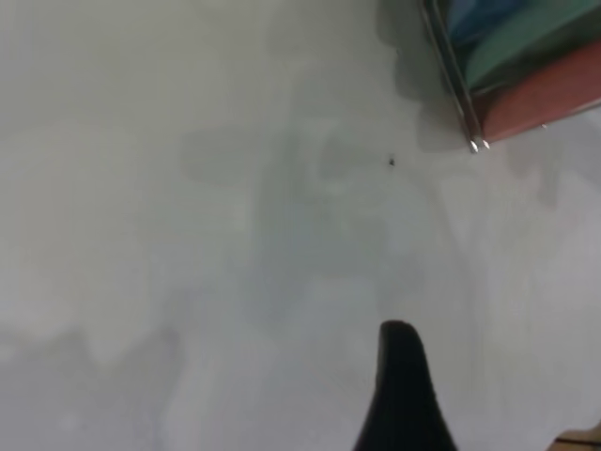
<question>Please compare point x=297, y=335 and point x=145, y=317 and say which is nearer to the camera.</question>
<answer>point x=145, y=317</answer>
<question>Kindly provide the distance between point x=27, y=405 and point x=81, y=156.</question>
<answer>12cm</answer>
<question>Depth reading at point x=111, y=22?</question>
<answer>30cm</answer>
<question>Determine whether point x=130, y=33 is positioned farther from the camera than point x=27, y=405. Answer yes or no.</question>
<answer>yes</answer>
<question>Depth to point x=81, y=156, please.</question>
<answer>29cm</answer>
